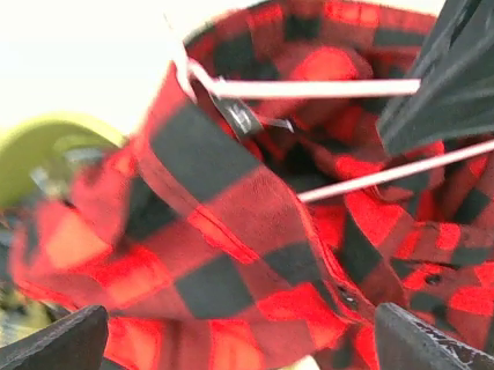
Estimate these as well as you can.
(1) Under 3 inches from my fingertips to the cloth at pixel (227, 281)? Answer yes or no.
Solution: No
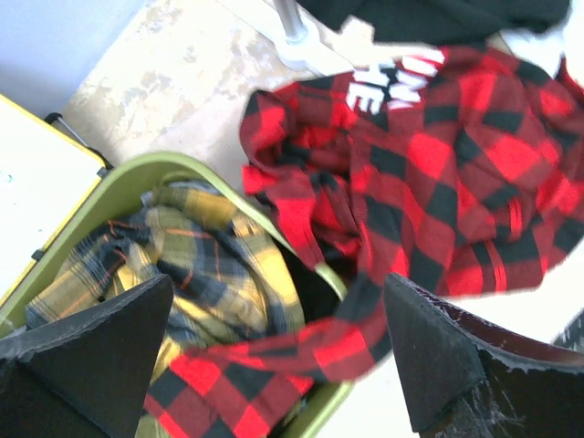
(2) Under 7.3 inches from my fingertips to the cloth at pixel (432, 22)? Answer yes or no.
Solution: No
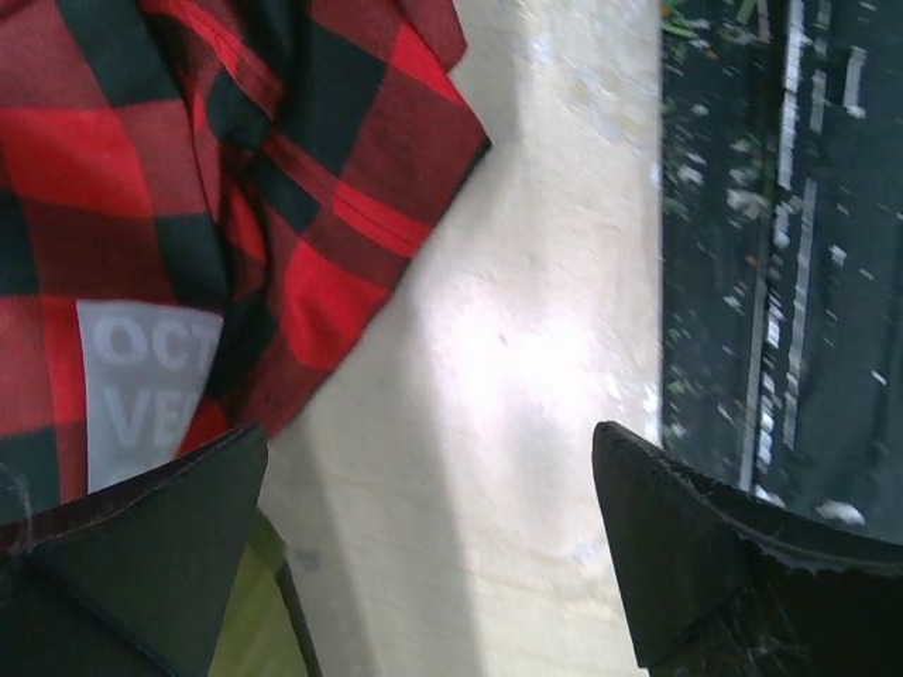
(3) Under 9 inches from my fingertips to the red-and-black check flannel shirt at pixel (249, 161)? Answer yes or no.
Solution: Yes
